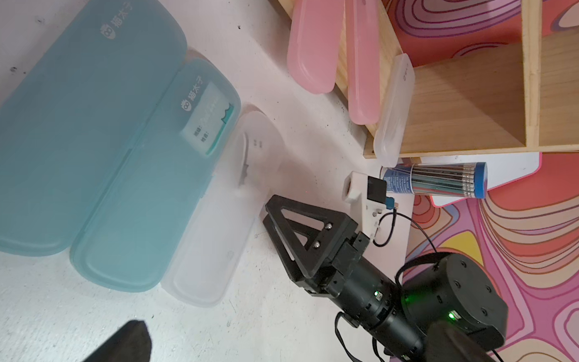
true distance the spot at pixel <557, 24> to the spot at pixel <477, 182>:
34.2 centimeters
true distance the spot at pixel <309, 190> to the spot at pixel <273, 204>:
14.7 centimeters
true distance the spot at pixel <524, 245> to the spot at pixel <173, 33>:
85.6 centimeters
the spot at pixel <273, 204> depth value:
30.9 centimeters
